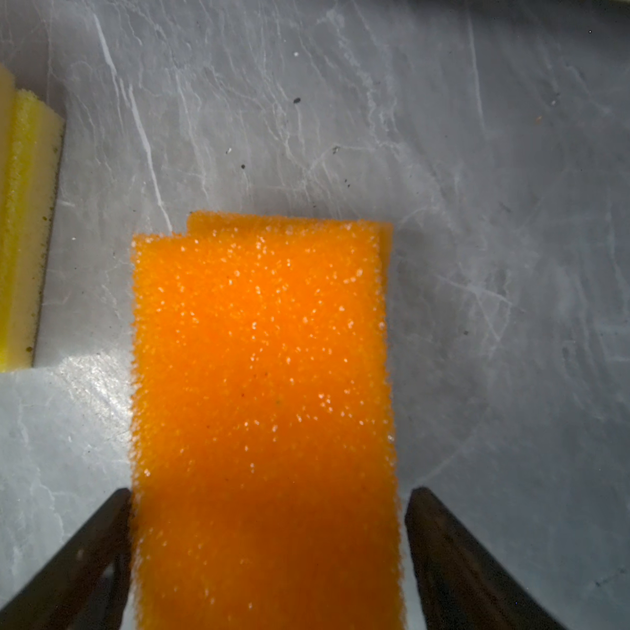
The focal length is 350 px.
Next target the orange sponge near (263, 425): what gripper-frame move gets the fingertips there? [cm] Roughly is fine.
Answer: left 0 / up 2 / forward 1
